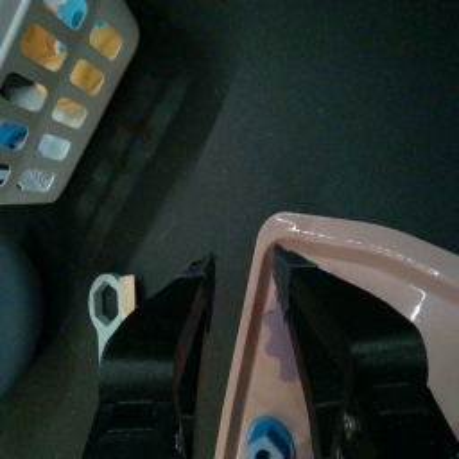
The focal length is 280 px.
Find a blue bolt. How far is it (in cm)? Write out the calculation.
Pixel: (266, 438)
Endpoints: (248, 437), (291, 437)
Size in pixels = 291 - 248 = 43 px
Real size ≈ 2.9 cm
Distance = focal length · real size / size in pixels = 280 · 2.9 / 43 = 18.9 cm
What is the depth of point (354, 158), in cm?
18.8
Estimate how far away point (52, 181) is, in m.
0.25
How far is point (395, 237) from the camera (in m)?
0.17
